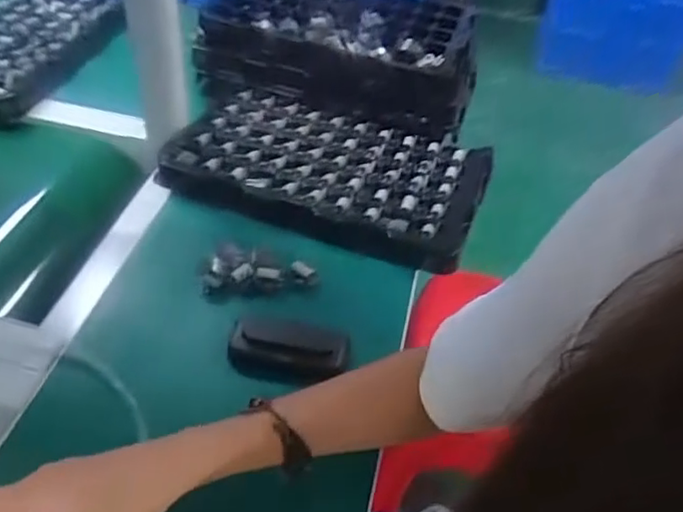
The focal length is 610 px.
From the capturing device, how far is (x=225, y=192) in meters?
0.682

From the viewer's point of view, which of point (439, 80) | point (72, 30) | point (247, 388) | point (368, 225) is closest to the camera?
point (247, 388)

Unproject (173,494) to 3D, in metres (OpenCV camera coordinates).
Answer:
(-0.105, 0.149, 0.377)

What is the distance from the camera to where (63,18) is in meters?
0.932

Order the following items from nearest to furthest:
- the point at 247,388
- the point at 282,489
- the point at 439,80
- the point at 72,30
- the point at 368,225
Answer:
the point at 282,489 < the point at 247,388 < the point at 368,225 < the point at 439,80 < the point at 72,30

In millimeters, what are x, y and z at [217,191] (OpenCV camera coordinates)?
(-140, -73, 683)

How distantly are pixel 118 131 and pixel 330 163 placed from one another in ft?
0.904

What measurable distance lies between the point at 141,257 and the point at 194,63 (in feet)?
1.070

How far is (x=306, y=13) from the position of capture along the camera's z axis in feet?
2.668

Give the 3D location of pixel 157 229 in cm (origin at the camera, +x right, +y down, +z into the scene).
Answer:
(-20.0, -2.8, 65.6)

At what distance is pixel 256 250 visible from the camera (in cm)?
64.0

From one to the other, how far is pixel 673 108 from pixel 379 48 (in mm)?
1750

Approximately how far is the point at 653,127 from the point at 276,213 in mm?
1898

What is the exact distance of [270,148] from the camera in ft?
2.420

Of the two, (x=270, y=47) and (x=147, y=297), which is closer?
(x=147, y=297)

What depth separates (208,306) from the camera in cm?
59.5

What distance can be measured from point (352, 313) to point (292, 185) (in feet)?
0.550

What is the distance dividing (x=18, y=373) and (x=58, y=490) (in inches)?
7.82

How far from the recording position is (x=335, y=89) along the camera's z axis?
2.598 feet

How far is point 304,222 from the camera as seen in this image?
66.4cm

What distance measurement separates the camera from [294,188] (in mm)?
688

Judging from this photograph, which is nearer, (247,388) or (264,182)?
(247,388)
